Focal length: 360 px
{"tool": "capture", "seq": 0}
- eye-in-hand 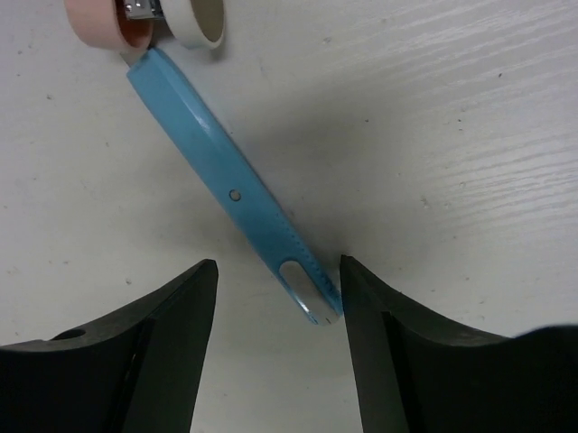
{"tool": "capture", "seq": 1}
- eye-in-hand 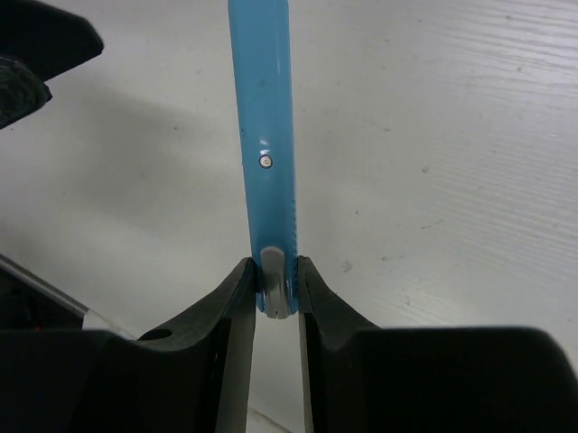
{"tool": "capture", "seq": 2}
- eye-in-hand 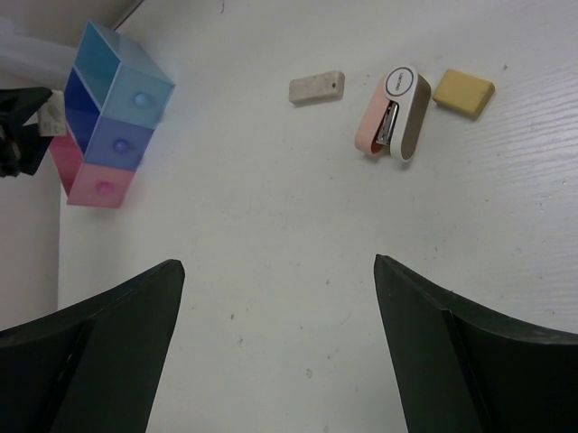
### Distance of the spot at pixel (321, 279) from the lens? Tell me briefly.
Looks like 0.310m.

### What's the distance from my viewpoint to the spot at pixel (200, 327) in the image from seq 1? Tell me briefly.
The spot at pixel (200, 327) in the image from seq 1 sits about 0.077m away.

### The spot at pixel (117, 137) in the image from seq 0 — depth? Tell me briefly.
That's 0.144m.

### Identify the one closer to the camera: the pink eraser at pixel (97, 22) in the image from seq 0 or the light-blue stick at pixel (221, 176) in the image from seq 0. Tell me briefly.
The pink eraser is the nearer one.

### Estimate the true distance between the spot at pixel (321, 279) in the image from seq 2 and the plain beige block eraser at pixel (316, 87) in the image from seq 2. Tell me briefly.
0.168m

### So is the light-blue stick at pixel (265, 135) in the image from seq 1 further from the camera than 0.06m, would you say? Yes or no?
yes

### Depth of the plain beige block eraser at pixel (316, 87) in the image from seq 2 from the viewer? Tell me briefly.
About 0.314m from the camera.

